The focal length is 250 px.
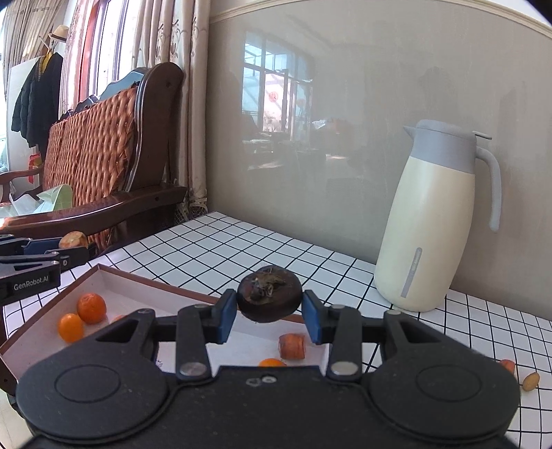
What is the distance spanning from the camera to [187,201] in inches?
27.43

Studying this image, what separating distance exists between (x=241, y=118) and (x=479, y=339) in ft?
2.16

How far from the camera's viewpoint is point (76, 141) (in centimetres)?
82.2

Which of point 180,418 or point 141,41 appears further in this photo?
point 141,41

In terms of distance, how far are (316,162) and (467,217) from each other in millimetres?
317

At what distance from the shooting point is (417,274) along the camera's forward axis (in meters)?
0.31

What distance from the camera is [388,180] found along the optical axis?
1.424 ft

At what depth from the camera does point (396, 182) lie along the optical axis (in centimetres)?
42.6

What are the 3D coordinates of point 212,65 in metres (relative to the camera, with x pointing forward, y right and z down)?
(0.569, -0.154, -0.452)

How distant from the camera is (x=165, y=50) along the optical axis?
54.8 cm

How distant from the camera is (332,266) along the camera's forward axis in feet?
1.49

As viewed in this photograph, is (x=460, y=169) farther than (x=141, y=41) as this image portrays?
No

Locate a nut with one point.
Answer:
[530,380]

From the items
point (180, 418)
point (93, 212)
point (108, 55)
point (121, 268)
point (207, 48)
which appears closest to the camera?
point (180, 418)

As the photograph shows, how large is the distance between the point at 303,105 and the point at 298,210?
22.8 centimetres

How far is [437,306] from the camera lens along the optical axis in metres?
0.34

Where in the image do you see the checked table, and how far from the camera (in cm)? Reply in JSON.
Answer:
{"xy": [242, 248], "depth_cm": 49.2}

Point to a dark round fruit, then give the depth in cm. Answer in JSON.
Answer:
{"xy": [269, 299], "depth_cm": 13.4}

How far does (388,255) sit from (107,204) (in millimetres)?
559

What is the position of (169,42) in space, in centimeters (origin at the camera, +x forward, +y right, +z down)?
(54.2, -28.8, -54.9)
